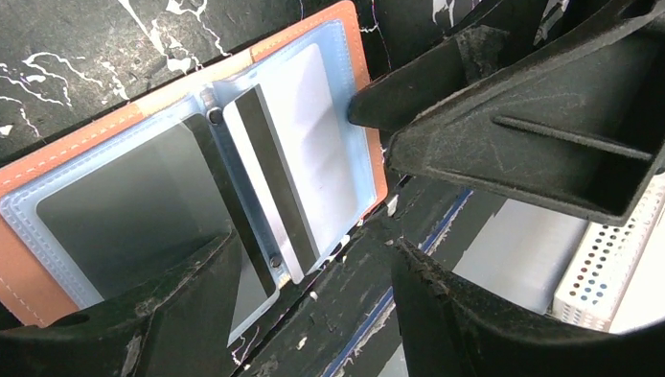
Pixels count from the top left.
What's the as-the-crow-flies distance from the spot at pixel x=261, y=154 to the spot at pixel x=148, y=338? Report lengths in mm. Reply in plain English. The 3D distance between the spot at pixel x=261, y=154 and the spot at pixel x=148, y=338 comes to 86mm.
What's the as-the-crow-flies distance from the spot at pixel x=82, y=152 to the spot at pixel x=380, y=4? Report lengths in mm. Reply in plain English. The 3D distance between the spot at pixel x=82, y=152 and the spot at pixel x=380, y=4 comes to 143mm.
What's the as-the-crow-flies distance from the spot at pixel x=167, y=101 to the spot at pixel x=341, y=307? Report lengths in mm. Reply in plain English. The 3D distance between the spot at pixel x=167, y=101 and the spot at pixel x=341, y=307 comes to 160mm.
